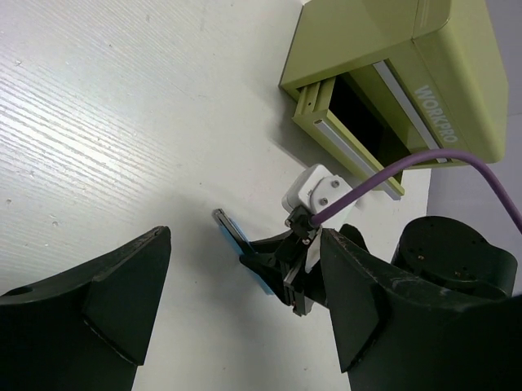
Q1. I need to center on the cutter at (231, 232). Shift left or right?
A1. left

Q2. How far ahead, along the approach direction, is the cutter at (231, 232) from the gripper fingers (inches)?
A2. 5 inches

